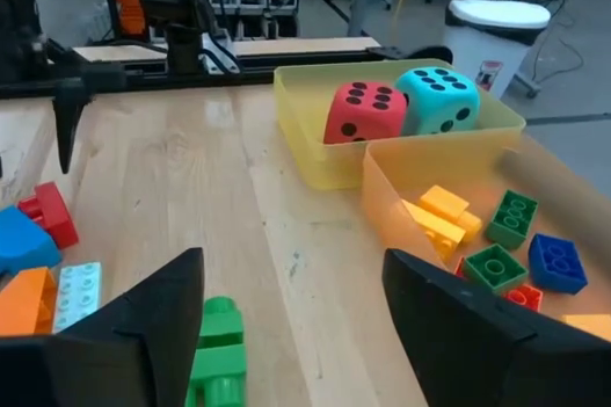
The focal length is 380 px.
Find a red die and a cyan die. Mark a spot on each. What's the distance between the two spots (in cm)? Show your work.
Red die: pixel (369, 103), depth ≈ 39.9 cm
Cyan die: pixel (441, 93), depth ≈ 41.9 cm
Offset in the image plane ≈ 8.8 cm
Depth offset = 41.9 − 39.9 = 2.0 cm
Total distance = √(offset in the image plane² + depth offset²) = √(8.8² + 2.0²) = 9.0 cm
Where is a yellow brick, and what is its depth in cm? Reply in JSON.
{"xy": [598, 325], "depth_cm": 27.1}
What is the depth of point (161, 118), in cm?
51.6
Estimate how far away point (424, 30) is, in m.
3.094
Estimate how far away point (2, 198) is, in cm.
39.1
